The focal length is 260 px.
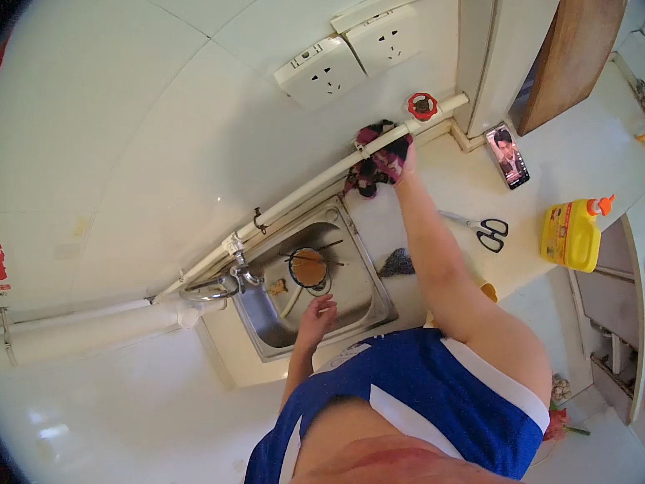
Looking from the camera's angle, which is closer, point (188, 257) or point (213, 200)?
point (213, 200)

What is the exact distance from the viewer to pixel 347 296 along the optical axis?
2.882 feet

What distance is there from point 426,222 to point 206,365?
983 millimetres

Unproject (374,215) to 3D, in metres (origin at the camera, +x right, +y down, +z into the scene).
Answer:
(0.140, -0.072, 0.677)

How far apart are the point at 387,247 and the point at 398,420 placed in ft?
1.736

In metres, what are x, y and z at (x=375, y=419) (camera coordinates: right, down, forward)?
(0.045, 0.160, 0.186)

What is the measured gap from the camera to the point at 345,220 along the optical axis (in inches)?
27.79

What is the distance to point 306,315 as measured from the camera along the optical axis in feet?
1.807

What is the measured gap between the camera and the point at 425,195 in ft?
1.488

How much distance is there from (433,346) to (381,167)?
35.5cm

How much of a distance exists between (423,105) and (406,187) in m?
0.170

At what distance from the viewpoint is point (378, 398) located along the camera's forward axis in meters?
0.208

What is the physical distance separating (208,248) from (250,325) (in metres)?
0.347

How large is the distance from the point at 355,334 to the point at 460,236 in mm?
393

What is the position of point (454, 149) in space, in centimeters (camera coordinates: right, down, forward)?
(34.1, -24.3, 57.0)

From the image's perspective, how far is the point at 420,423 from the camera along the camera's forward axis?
6.33 inches

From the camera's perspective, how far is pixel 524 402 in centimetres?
12.7

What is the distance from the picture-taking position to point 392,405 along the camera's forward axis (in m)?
0.193

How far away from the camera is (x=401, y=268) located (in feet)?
2.075
